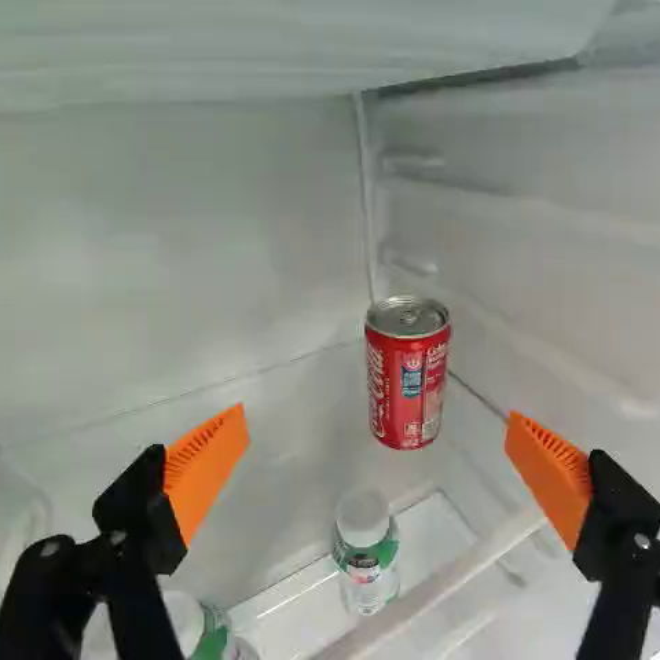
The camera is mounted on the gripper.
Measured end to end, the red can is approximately 4.4 inches.
